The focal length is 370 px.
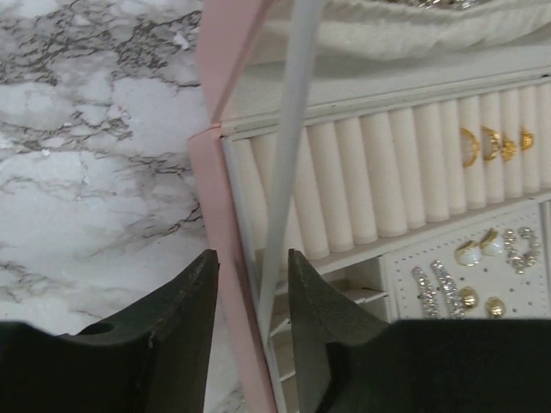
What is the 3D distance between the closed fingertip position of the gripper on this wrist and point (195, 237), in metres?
0.077

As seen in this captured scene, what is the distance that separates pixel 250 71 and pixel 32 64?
12.2 cm

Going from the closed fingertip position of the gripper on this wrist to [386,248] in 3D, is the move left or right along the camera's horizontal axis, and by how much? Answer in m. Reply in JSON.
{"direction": "right", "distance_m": 0.060}

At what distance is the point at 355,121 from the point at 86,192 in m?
0.141

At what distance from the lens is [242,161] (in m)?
0.138

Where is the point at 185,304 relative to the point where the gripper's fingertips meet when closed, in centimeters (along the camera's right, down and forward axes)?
(-1.2, 0.3, -6.0)

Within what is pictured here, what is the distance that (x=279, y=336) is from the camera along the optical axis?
0.163 m

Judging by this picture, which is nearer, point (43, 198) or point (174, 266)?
point (43, 198)

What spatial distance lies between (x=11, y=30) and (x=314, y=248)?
0.176 meters

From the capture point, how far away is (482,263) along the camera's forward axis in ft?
0.635

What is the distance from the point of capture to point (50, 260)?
0.628 feet

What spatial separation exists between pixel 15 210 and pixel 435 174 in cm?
21.0

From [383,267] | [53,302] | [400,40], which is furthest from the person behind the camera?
[53,302]

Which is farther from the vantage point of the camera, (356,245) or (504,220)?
(504,220)

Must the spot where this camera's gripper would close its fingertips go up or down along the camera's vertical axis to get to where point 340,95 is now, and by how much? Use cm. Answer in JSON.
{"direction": "up", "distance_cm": 6.4}

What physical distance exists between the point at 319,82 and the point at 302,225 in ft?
0.197

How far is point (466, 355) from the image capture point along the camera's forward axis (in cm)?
3.2

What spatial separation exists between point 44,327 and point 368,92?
0.199 m

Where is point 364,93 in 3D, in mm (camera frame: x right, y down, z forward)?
(36, -46, 153)

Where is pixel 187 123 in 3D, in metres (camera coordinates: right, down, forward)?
(-0.049, -0.046, 0.208)

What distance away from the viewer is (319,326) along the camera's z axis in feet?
0.245

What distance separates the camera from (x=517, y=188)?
205mm

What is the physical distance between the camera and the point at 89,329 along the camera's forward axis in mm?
74

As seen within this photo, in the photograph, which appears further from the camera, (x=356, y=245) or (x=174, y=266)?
(x=174, y=266)

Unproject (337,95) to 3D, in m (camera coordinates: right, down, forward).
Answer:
(0.025, -0.044, 0.148)

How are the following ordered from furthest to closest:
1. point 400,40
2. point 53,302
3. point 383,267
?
point 53,302 → point 383,267 → point 400,40

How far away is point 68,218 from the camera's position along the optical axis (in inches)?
7.57
